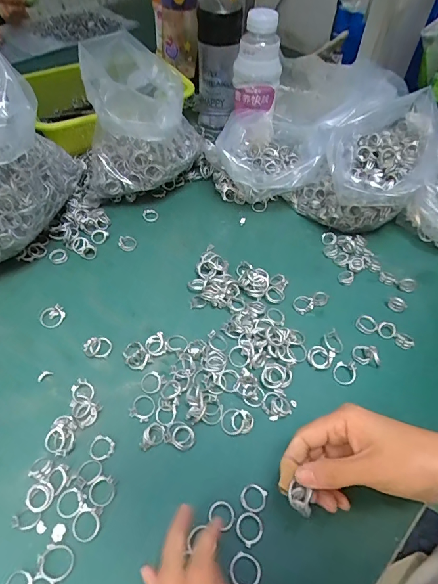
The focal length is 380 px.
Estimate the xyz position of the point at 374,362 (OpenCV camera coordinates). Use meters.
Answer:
(0.158, 0.071, 0.397)

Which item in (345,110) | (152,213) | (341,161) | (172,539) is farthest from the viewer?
(345,110)

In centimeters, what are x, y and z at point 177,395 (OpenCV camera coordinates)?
(-3.9, 9.6, 36.4)

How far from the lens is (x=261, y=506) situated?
1.030 ft

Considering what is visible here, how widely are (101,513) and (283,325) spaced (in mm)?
243

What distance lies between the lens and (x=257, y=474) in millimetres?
329

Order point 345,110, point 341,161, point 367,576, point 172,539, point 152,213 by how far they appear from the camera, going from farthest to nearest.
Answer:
point 345,110
point 152,213
point 341,161
point 367,576
point 172,539

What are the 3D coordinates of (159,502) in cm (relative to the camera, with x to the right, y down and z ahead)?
(-4.8, 17.0, 31.7)

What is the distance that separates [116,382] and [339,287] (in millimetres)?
273

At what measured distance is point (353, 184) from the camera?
17.36 inches

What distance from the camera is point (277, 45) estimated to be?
0.497 meters

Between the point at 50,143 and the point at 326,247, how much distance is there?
371 mm

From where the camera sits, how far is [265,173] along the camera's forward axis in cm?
53.3

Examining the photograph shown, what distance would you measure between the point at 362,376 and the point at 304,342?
0.065 m

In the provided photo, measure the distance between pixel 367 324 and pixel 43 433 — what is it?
34.1 cm

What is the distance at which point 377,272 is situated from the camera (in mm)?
472

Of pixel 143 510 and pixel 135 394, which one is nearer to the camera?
pixel 143 510

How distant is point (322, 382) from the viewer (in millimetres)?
384

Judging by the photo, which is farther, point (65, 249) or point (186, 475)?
point (65, 249)

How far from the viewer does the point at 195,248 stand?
1.620 ft

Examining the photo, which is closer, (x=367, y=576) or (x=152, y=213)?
(x=367, y=576)

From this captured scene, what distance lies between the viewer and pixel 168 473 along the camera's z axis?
0.329 m

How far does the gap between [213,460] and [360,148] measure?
389mm
